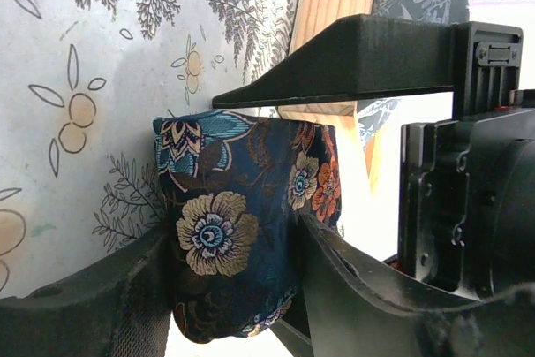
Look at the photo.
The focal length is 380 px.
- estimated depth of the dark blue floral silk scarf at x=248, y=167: 118 millimetres
